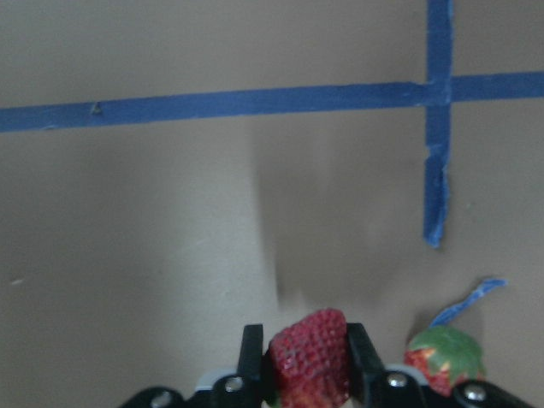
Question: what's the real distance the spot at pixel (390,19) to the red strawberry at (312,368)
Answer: 12.9 cm

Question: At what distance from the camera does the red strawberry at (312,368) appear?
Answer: 12.7 cm

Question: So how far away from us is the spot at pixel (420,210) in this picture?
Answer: 16.4 cm

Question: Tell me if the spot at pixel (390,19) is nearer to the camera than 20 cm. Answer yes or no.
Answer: yes

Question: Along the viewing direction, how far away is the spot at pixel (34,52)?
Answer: 16.1 cm

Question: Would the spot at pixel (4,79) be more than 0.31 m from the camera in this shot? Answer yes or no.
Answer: no

